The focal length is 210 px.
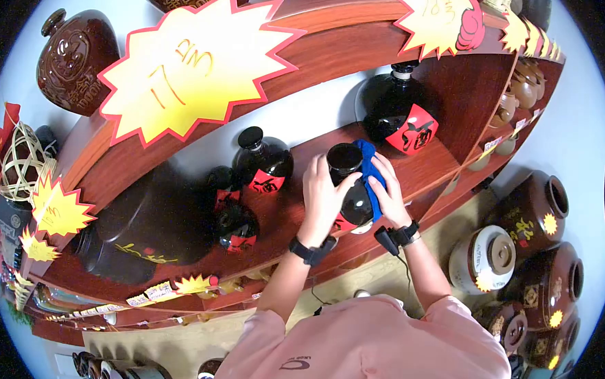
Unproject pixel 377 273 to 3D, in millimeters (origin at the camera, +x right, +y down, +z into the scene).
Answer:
(549, 612, 1388)

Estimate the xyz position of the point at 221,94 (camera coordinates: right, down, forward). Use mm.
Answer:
(-58, -68, 133)

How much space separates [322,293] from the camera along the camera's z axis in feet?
4.680

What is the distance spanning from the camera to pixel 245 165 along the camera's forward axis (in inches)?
19.90

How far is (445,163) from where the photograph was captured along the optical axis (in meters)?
0.535

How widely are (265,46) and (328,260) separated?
1032 millimetres

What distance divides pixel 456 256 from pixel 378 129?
1.237 meters

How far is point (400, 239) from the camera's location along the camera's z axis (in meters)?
0.396

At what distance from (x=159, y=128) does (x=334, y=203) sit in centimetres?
28.5

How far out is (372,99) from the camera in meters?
0.473

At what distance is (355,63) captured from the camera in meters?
0.155

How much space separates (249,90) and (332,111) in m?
0.495

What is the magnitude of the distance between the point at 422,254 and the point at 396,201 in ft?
0.401

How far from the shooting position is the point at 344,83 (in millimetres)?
542

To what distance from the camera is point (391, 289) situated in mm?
1294

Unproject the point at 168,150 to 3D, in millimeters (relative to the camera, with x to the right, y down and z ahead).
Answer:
(-118, -35, 157)

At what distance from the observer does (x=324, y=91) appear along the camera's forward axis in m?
0.560
